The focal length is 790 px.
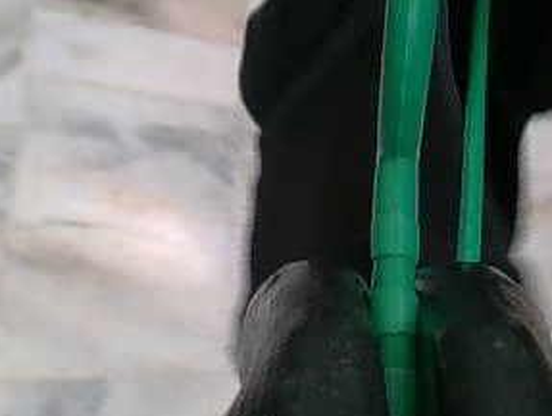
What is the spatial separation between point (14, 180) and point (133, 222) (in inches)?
6.68

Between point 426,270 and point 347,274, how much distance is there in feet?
0.042

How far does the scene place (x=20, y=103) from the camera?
43.63 inches

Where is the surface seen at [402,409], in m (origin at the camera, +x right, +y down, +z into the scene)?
(0.012, 0.019, 0.073)

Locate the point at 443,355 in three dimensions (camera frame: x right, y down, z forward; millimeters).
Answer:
(16, 14, 71)

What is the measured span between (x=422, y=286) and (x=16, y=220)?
98.5 cm

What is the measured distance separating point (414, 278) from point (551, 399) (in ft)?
0.096

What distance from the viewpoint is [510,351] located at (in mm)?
67

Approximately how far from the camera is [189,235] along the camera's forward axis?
1.009 metres

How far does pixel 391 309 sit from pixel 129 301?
902 mm

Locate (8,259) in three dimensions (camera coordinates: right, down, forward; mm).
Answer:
(-328, 64, 983)

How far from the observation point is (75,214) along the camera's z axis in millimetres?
1019

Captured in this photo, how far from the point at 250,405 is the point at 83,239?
37.95 inches

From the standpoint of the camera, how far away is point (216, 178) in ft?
3.464

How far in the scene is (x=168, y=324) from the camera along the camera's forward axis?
0.946 m

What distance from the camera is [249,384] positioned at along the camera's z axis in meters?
0.072

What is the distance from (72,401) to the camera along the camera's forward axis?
2.936 ft

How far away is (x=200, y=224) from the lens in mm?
1020
